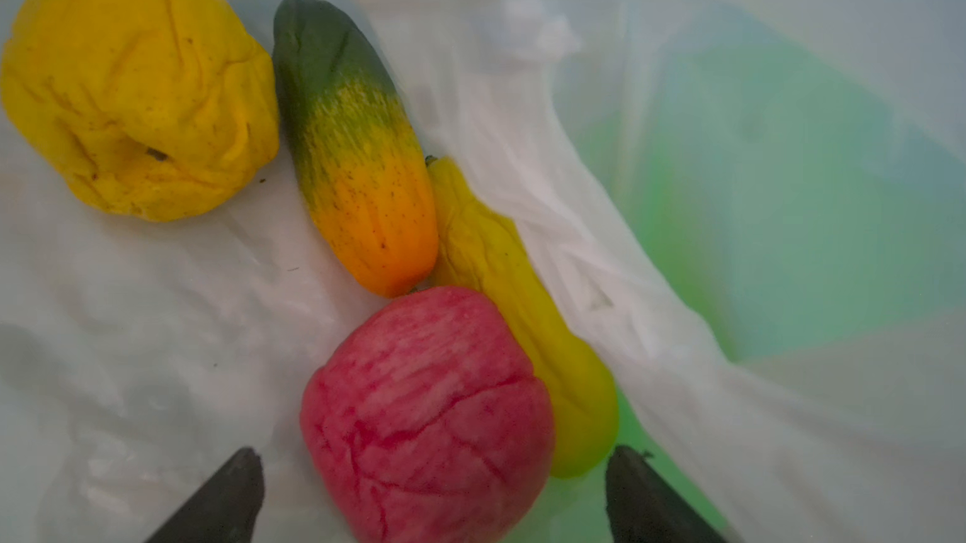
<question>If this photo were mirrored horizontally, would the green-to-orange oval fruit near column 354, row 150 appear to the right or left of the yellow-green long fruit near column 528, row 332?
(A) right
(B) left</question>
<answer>(A) right</answer>
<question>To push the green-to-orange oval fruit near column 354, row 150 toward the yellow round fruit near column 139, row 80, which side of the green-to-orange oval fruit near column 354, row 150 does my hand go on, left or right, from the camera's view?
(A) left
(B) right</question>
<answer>(B) right</answer>
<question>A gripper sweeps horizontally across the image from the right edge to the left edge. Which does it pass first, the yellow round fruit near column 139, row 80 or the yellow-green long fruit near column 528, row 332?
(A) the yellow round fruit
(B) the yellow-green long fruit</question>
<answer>(B) the yellow-green long fruit</answer>
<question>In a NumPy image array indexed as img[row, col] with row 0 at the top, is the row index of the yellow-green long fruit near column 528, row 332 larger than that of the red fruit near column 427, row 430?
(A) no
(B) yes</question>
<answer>(A) no</answer>
